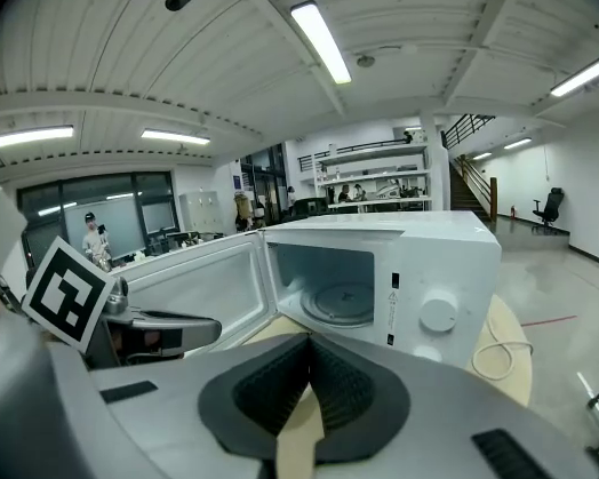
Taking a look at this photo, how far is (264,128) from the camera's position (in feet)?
10.917

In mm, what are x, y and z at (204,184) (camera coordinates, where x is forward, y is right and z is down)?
(4176, -2502, -1443)

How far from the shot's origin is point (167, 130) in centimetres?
199.9

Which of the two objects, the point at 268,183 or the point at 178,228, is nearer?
the point at 178,228

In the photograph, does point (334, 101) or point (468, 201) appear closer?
point (334, 101)

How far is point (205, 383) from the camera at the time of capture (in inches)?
1.87

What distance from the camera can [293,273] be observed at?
0.513m

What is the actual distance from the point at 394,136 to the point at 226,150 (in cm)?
449.8

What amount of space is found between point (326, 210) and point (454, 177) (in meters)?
5.484

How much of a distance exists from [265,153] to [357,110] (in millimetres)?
3645

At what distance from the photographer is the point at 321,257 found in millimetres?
589

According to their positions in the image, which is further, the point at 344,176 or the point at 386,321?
the point at 344,176

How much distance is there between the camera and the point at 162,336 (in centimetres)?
12.2

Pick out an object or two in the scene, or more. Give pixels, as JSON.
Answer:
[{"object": "white cord", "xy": [501, 358]}]

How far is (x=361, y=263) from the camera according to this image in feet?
1.610

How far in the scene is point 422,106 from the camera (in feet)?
7.406

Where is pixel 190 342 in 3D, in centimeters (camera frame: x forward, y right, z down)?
(14.7, -11.4, 10.4)

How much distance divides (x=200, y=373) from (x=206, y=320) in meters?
0.145
